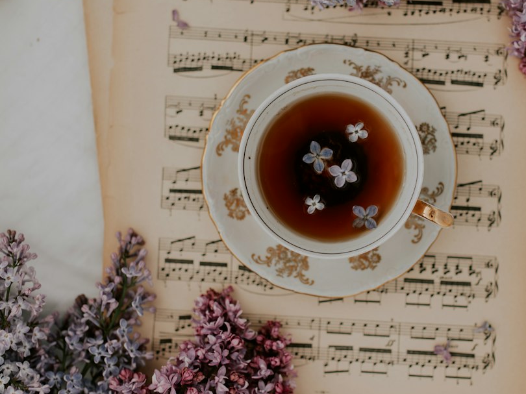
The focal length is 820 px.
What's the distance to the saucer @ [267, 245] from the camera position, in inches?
approximately 17.9 in
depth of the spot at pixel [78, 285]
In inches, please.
approximately 19.3 in
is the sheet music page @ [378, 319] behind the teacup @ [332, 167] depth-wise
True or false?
true
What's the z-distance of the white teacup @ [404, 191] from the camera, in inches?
approximately 16.6 in
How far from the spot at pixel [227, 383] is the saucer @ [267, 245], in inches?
approximately 3.0 in
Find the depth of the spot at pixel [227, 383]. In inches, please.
approximately 17.3 in
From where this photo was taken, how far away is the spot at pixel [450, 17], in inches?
approximately 18.9 in
